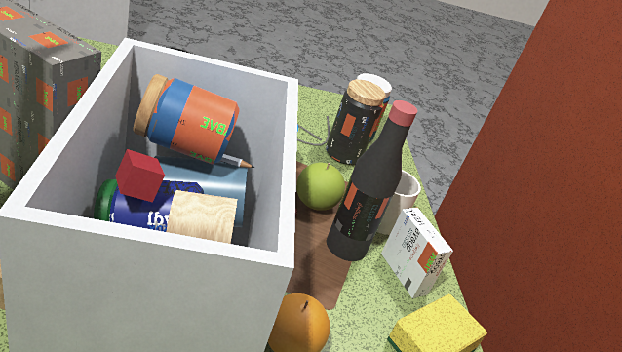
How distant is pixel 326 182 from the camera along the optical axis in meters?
0.75

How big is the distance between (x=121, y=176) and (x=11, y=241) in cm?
13.6

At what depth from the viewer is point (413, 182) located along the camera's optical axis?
786 millimetres

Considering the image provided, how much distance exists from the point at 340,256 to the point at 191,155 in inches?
10.31

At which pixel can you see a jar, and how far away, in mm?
(355,121), 850 mm

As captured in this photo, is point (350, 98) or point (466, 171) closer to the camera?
point (350, 98)

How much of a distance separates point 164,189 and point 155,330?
14.7 cm

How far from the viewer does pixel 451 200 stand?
1.28 m

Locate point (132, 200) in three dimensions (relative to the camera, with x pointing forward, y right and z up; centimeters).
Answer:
(50.6, -17.1, -2.3)

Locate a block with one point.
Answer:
(139, 176)

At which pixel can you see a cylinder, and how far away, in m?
(202, 216), 0.456 m

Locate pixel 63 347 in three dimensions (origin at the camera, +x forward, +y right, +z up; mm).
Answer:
(431, -199, -138)

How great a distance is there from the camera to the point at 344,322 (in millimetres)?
637

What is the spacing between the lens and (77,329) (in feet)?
1.37

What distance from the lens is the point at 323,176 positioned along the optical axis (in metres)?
0.75

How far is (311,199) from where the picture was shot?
2.471 feet

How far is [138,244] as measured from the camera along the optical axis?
14.28 inches

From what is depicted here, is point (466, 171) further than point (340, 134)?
Yes

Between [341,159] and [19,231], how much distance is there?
59.8 centimetres
